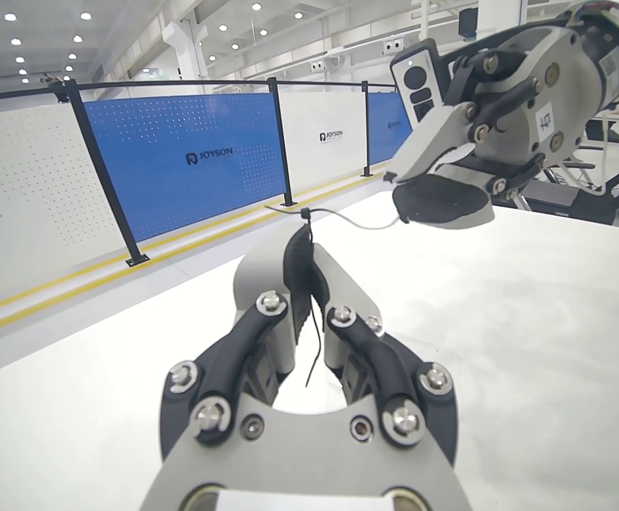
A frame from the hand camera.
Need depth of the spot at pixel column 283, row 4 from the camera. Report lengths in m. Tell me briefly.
The camera is 4.26 m from the spot at pixel column 283, row 4.

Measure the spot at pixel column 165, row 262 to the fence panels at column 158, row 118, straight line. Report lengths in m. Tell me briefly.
About 0.99 m apart.

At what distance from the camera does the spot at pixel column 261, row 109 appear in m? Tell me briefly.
2.17 m from the camera.

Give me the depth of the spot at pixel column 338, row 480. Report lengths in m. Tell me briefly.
It's about 0.05 m away.

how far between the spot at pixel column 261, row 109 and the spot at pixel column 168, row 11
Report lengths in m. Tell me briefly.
The distance is about 4.15 m.

